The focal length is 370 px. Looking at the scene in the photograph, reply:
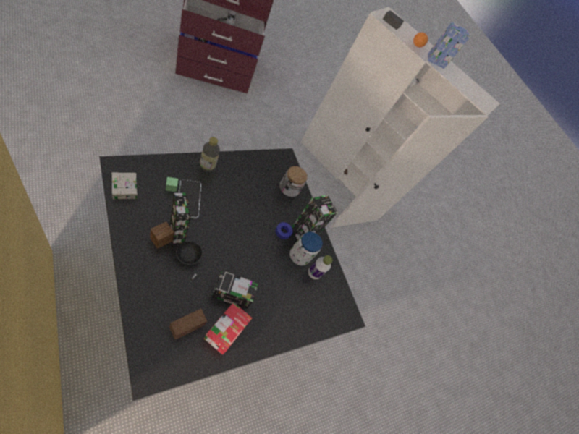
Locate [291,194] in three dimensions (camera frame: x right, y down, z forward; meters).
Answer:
(0.007, -0.089, 1.430)

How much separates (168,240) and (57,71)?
176.6 cm

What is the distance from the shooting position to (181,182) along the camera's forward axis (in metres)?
1.30

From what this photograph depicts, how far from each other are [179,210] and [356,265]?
4.705 ft

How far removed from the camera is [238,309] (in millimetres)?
1085

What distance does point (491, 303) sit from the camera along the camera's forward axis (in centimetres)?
247.5

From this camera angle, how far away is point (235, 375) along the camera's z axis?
170.6cm

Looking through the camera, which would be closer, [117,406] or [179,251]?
[179,251]

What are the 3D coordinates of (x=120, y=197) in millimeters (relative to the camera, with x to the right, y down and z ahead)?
(-553, -65, 1194)

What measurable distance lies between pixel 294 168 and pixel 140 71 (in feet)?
5.48

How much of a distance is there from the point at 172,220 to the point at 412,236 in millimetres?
1847

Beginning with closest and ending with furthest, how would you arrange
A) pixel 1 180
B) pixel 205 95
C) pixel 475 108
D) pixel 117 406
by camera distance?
pixel 1 180 → pixel 117 406 → pixel 475 108 → pixel 205 95

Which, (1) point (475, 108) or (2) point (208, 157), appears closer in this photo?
(2) point (208, 157)

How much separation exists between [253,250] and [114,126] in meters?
1.44

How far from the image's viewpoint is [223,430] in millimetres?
1577

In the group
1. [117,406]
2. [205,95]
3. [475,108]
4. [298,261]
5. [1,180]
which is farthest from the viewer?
[205,95]

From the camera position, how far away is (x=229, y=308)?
42.46 inches

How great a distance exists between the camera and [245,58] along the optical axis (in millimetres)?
2444

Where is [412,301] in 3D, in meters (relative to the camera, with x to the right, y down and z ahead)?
(0.763, 0.526, 2.260)

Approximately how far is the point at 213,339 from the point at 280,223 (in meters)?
0.49

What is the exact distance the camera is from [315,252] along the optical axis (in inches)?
48.15

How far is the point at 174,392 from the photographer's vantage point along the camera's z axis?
1587 millimetres
